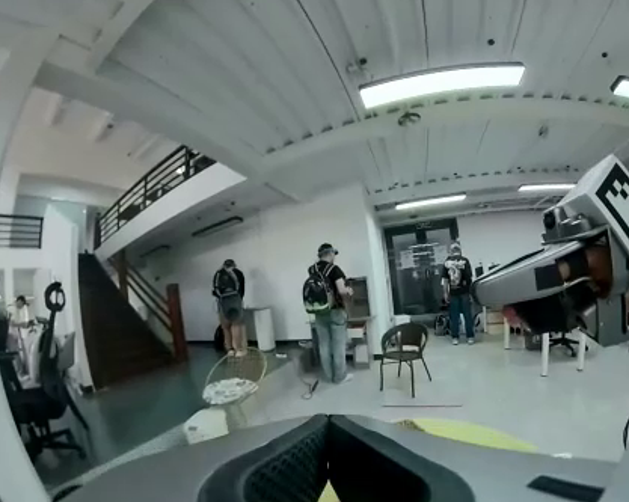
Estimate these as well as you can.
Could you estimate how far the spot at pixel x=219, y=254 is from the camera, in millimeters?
4398 mm
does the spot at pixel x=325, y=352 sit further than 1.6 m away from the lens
Yes
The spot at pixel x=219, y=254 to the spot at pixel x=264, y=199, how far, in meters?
1.448 m
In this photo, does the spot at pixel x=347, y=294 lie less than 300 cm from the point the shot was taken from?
Yes
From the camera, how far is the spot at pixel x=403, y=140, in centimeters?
269.7 cm
